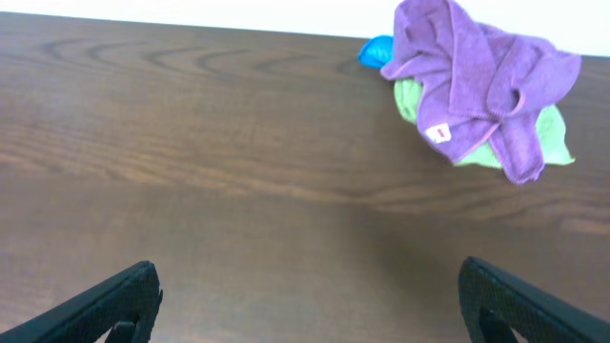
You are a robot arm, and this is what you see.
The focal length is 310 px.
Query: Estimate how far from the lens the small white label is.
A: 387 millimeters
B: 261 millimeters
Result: A
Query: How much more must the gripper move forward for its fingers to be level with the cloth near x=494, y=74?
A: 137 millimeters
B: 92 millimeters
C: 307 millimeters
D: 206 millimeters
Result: C
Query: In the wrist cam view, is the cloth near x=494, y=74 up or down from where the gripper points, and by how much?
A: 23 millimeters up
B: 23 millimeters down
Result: A
